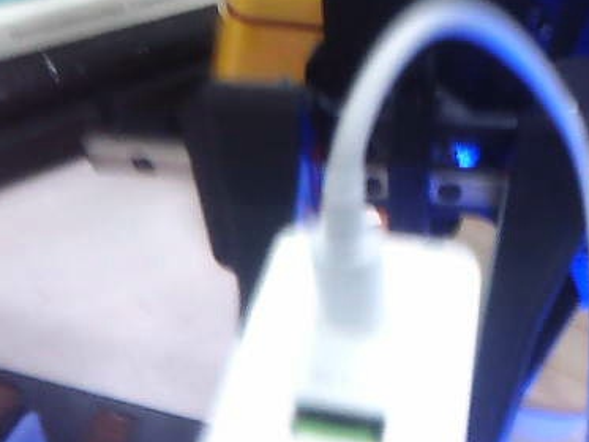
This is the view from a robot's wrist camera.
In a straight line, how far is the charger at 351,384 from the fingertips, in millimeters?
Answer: 7 mm.
